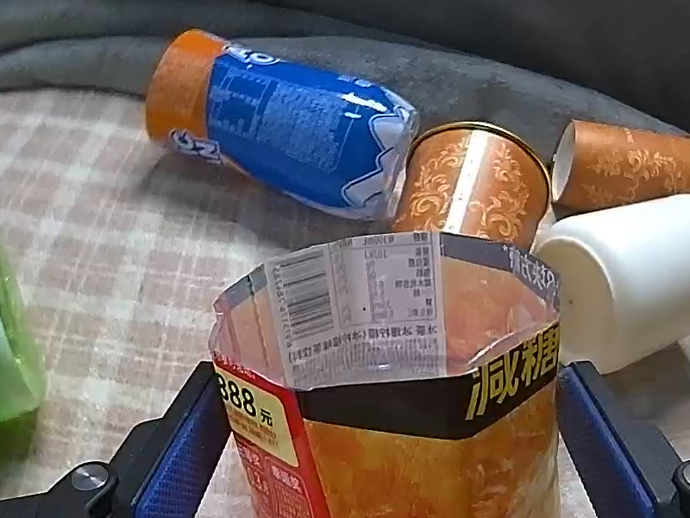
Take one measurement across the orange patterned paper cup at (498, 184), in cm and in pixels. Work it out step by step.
Physical span: about 6.4 cm
Opposite edges: (406, 172), (549, 191)
Apparent span = sqrt((549 - 406)^2 + (191 - 172)^2) = 144 px
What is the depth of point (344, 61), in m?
0.290
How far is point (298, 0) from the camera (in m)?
0.302
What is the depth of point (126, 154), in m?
0.254
